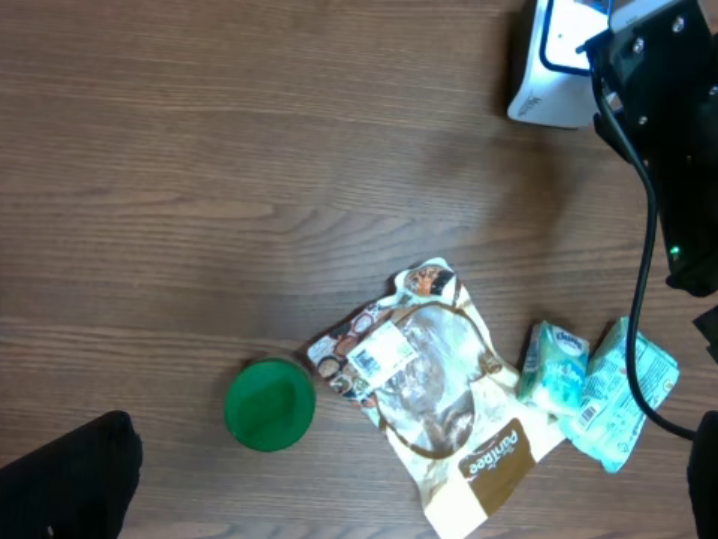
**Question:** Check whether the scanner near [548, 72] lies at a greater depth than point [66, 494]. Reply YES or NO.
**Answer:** YES

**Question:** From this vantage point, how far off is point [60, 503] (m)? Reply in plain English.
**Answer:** The estimated depth of point [60, 503] from the camera is 0.079 meters.

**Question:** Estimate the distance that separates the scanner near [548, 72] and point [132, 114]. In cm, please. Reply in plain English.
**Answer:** Taking depth into account, the scanner near [548, 72] and point [132, 114] are 37.7 centimeters apart.

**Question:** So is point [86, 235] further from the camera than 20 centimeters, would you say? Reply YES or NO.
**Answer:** YES

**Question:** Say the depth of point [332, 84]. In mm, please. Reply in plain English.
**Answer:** Point [332, 84] lies at roughly 472 millimeters from the camera.

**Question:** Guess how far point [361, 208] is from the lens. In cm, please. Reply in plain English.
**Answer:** From the lens, point [361, 208] is about 46.2 centimeters away.

